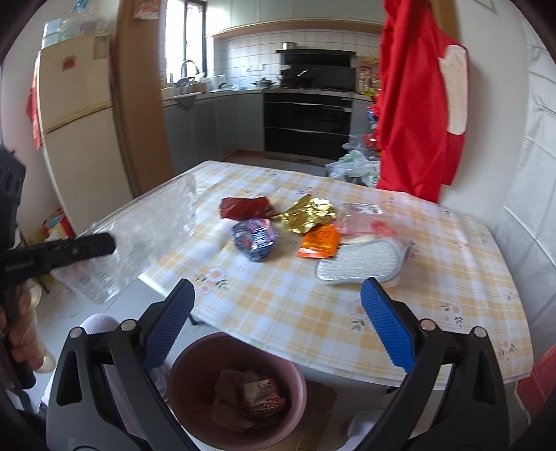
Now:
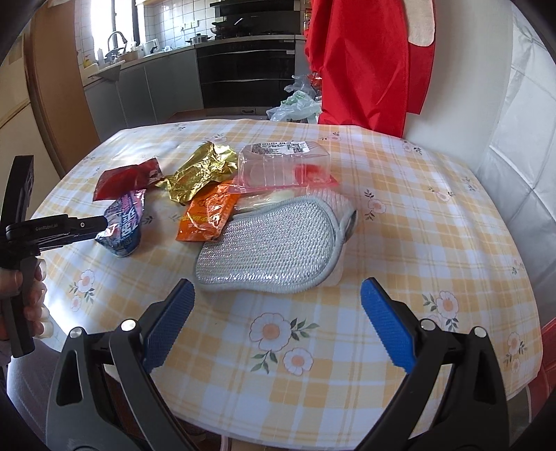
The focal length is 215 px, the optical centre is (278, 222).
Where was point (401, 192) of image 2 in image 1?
[432, 243]
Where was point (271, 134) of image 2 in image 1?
[347, 193]
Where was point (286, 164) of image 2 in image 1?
[367, 220]
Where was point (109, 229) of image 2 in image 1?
[241, 241]
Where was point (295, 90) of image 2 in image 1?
[351, 148]
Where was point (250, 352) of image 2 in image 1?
[349, 320]
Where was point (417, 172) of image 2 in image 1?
[444, 229]
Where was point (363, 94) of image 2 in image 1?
[412, 169]
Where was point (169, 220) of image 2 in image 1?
[287, 243]
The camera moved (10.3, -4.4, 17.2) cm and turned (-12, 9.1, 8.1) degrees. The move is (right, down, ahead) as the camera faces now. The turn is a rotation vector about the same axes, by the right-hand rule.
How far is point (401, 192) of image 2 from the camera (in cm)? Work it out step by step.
Match in image 1: (432, 243)
Lens distortion: too large to triangulate
Depth ≈ 31.8 cm
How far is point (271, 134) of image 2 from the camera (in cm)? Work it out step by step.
Match in image 1: (347, 193)
Lens distortion: too large to triangulate
Depth ≈ 45.3 cm
